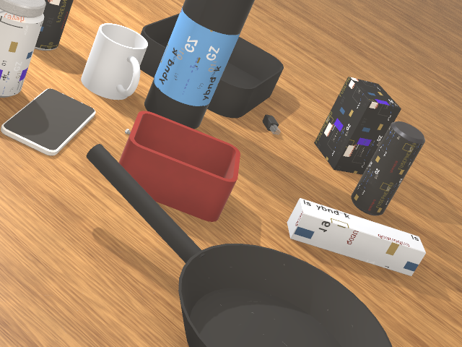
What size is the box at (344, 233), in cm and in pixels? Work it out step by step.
True span ≈ 18.2 cm
Opposite edges: (290, 216), (421, 259)
Span in the image = √((421 − 290)² + (259 − 216)²) = 138 px
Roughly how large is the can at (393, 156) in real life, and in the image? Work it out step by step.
True span ≈ 13.9 cm
Opposite edges: (363, 212), (411, 126)
Span in the image = √((411 − 363)² + (212 − 126)²) = 98 px
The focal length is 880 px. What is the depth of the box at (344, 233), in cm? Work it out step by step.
Depth = focal length × true span ÷ span in the image = 880 × 18.2 ÷ 138 = 116.1 cm
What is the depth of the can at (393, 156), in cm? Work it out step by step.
Depth = focal length × true span ÷ span in the image = 880 × 13.9 ÷ 98 = 124.8 cm
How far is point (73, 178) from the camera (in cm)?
103.4
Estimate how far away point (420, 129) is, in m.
1.654
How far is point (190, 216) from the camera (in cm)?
106.6
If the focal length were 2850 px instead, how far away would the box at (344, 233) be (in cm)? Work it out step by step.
Depth = focal length × true span ÷ span in the image = 2850 × 18.2 ÷ 138 = 375.9 cm
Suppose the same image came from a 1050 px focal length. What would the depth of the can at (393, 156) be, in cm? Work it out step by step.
Depth = focal length × true span ÷ span in the image = 1050 × 13.9 ÷ 98 = 148.9 cm
